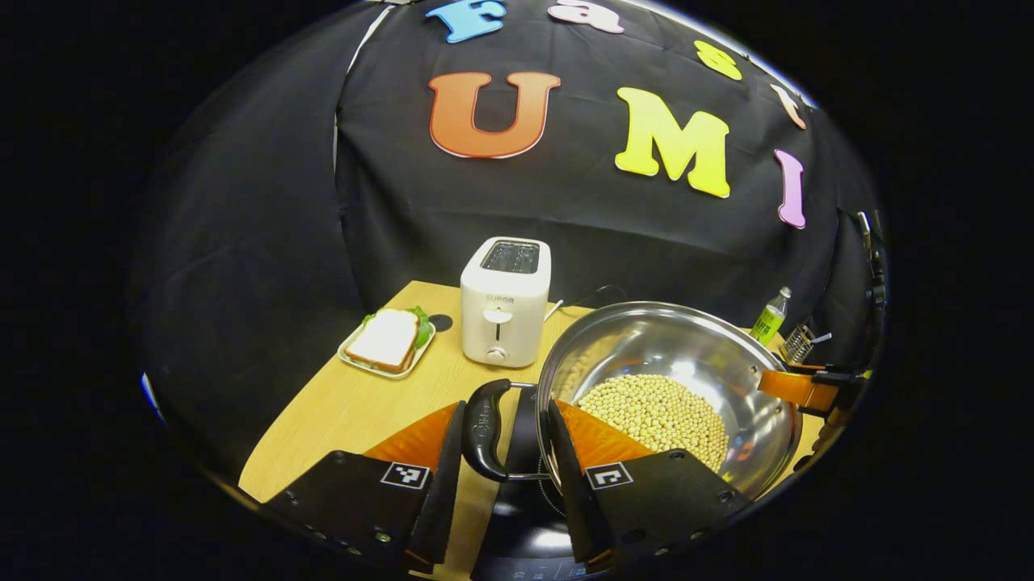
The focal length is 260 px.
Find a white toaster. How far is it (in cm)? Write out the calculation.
Location: (504, 279)
Endpoints: (461, 296), (546, 306)
Size in the image = √((546 - 461)² + (306 - 296)²) = 86 px
Real size ≈ 10.5 cm
Distance from the camera = focal length × real size / size in the image = 260 × 10.5 / 86 = 31.7 cm
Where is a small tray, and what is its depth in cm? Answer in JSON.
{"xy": [357, 364], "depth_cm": 32.0}
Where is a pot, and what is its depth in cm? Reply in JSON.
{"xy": [633, 337], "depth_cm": 22.6}
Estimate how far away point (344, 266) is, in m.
0.611
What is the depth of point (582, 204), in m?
0.556
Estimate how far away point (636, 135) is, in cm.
45.8
